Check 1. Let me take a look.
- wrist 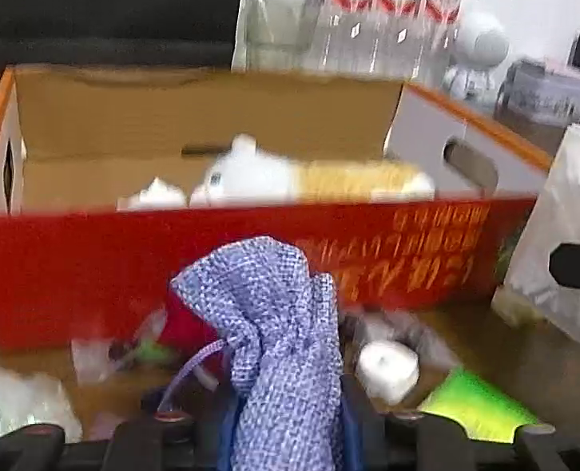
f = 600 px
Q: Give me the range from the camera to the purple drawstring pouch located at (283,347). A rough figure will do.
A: 13 centimetres.
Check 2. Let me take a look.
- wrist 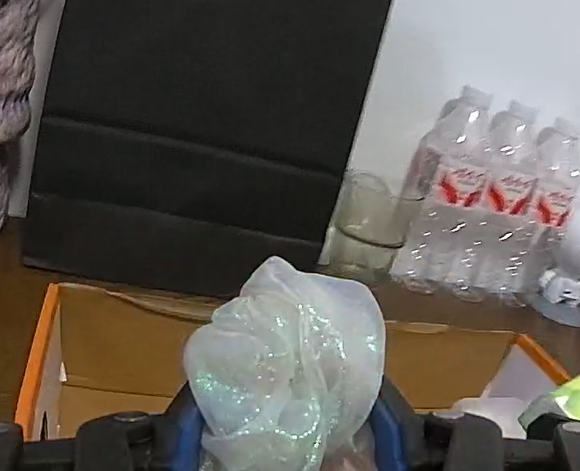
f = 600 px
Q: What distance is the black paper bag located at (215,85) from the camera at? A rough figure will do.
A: 46 centimetres.
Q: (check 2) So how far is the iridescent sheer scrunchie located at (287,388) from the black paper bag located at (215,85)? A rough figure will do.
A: 37 centimetres.
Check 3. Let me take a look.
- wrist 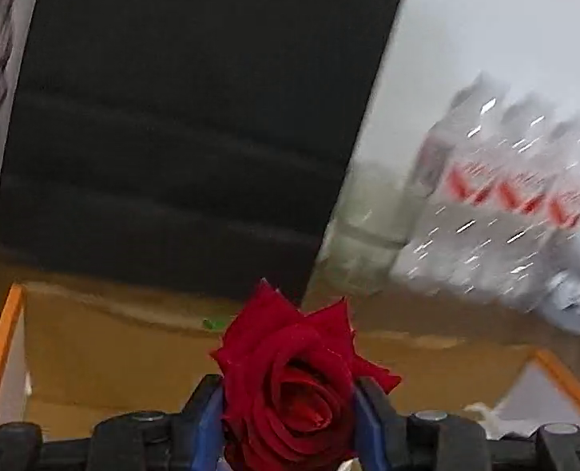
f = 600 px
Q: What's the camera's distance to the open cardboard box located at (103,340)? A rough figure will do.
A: 30 centimetres.
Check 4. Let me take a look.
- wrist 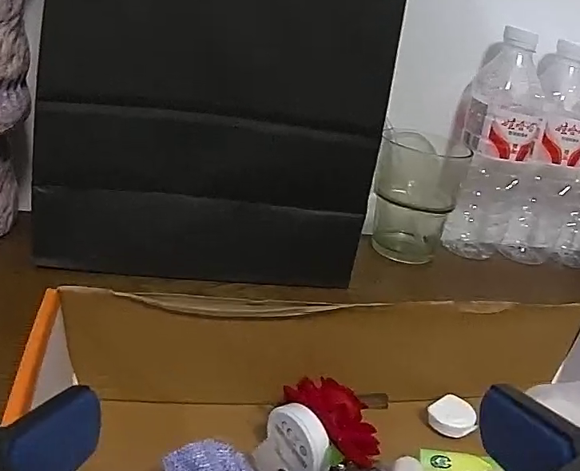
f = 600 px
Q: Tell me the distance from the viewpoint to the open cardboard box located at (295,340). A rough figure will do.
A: 32 centimetres.
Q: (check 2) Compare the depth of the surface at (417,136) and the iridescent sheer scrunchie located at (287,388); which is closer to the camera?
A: The iridescent sheer scrunchie located at (287,388).
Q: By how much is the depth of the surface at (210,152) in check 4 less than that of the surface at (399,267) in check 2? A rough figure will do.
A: 21 centimetres.
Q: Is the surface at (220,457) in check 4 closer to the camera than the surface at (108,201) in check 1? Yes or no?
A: Yes.
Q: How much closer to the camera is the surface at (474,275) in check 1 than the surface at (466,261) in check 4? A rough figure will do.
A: 25 centimetres.
